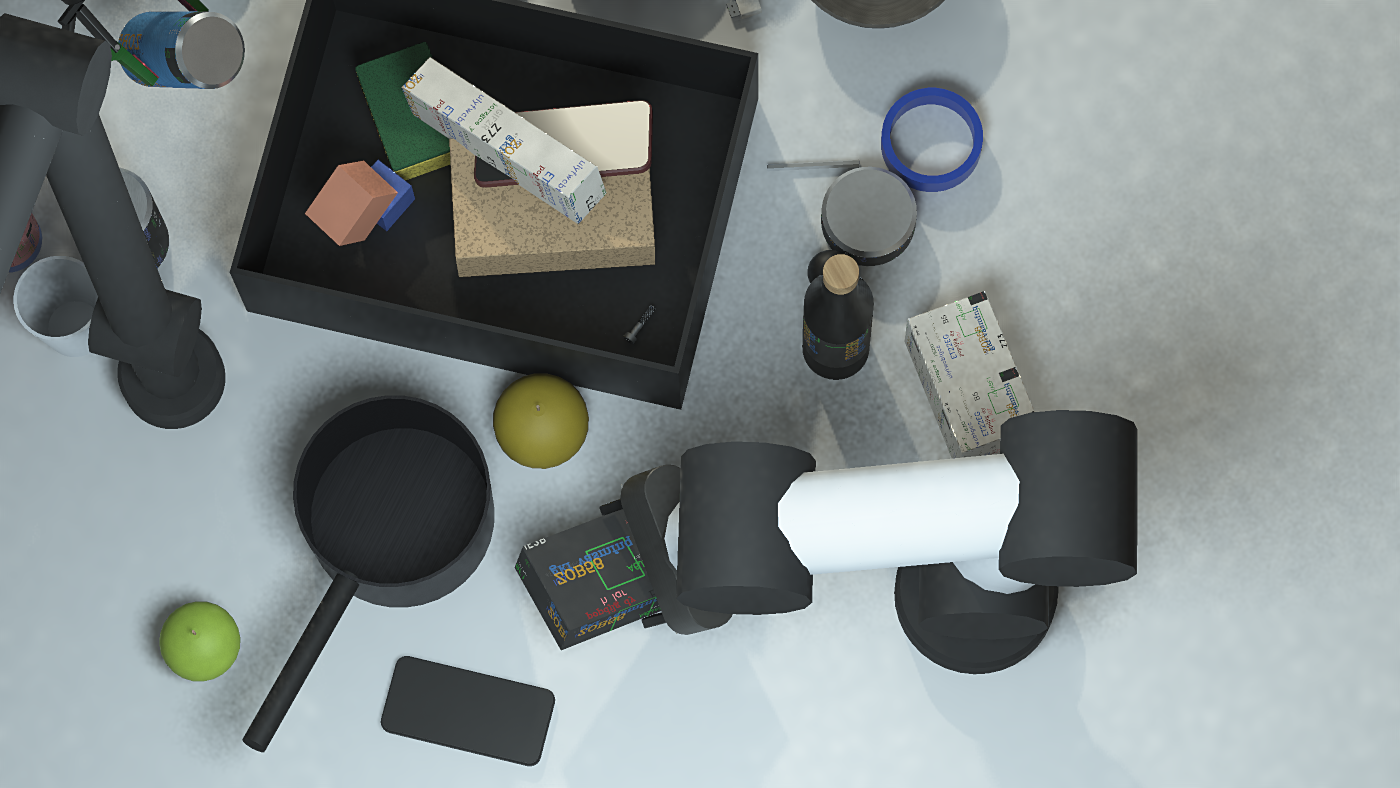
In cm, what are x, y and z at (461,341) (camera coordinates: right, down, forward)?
(-20.9, -4.6, 344.0)

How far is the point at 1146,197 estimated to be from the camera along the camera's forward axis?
3.53 meters

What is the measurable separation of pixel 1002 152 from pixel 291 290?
65.5 centimetres

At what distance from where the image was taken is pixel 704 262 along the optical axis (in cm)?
339.7

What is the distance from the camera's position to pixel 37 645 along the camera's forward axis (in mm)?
3439

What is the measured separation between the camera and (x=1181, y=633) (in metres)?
3.43

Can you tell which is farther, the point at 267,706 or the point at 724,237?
the point at 724,237

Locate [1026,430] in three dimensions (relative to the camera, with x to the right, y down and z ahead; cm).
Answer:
(25.5, 2.8, 306.3)

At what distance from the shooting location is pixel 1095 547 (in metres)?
3.03

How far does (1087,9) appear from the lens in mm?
3581

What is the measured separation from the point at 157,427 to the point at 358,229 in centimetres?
25.2

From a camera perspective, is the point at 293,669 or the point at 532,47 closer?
the point at 293,669

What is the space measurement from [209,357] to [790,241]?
20.80 inches

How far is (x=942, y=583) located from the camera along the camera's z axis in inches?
127.98

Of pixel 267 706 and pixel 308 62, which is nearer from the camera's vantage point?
pixel 267 706

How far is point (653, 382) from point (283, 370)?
0.34 meters

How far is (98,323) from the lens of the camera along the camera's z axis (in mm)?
3303
